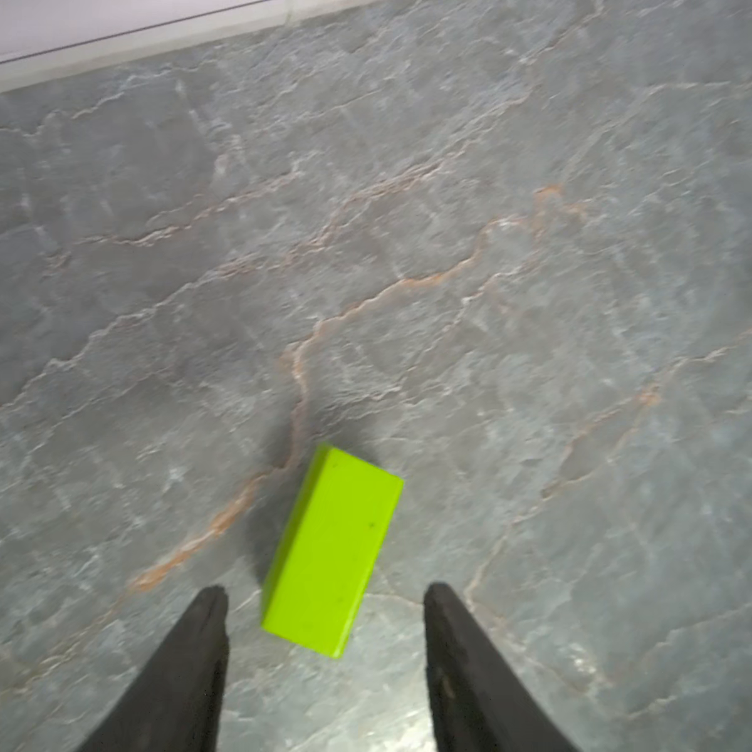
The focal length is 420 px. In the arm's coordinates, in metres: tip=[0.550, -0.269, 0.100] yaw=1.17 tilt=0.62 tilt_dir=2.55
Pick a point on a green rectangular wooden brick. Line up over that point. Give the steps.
Green rectangular wooden brick: pixel (314, 586)
Where the gripper would land: (297, 551)
Offset right in the image ≈ 0.006 m
Offset up in the image ≈ -0.011 m
Image right, in the arm's axes = (cos(yaw), sin(yaw)) = (cos(1.17), sin(1.17)) = (0.390, 0.921)
Image up, in the arm's axes = (-sin(yaw), cos(yaw)) = (-0.921, 0.390)
Move = offset right · image right + offset up · image up = 0.006 · (0.390, 0.921) + (-0.011) · (-0.921, 0.390) = (0.012, 0.001) m
Target = tip + move = (0.550, -0.269) + (0.012, 0.001) = (0.562, -0.268) m
Distance to move = √(0.012² + 0.001²) = 0.012 m
Lined up already (within 0.02 m)? 0.012 < 0.02, so yes
